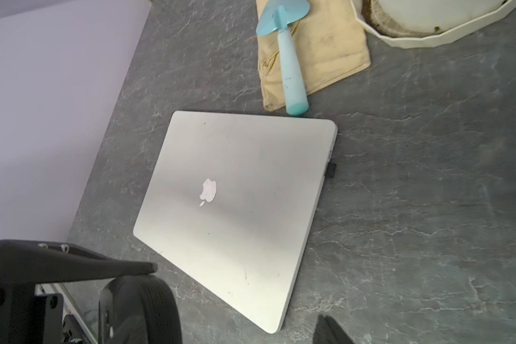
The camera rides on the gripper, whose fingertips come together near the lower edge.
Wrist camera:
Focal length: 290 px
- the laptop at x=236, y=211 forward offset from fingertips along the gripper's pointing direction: 23.5 cm
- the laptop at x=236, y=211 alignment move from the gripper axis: 0.9 cm to the right and 11.2 cm down
